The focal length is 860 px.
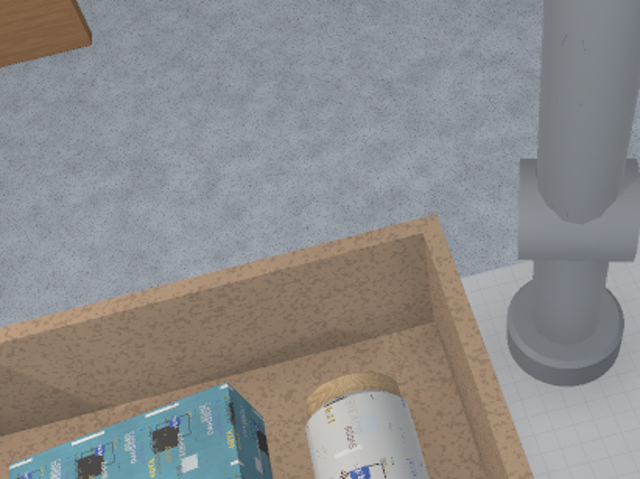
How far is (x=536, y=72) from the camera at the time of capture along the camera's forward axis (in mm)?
2113

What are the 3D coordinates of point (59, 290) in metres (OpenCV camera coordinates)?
(-0.576, 0.113, 1.941)

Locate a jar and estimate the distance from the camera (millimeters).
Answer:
(366, 459), 551 millimeters

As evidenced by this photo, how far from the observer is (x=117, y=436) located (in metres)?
0.594

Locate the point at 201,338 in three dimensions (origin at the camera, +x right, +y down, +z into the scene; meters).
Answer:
(-0.088, 0.074, 0.649)

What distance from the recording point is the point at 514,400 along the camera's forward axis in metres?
0.642

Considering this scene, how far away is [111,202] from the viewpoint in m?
2.083

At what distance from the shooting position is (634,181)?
0.509 meters

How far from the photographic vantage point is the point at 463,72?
2158mm

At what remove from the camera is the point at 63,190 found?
2138 mm

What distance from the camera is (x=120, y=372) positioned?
0.663m
